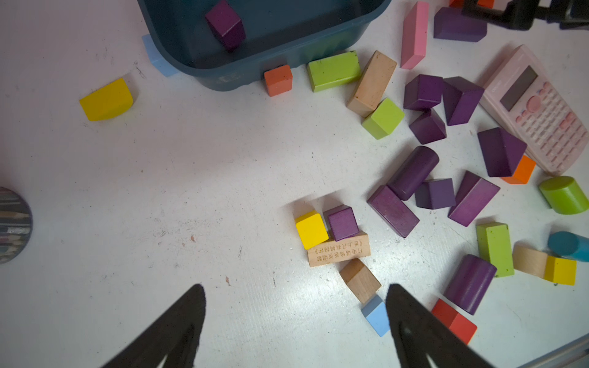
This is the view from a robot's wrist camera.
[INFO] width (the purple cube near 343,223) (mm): 30
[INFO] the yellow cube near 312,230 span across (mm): 30
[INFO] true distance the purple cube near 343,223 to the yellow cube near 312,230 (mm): 35
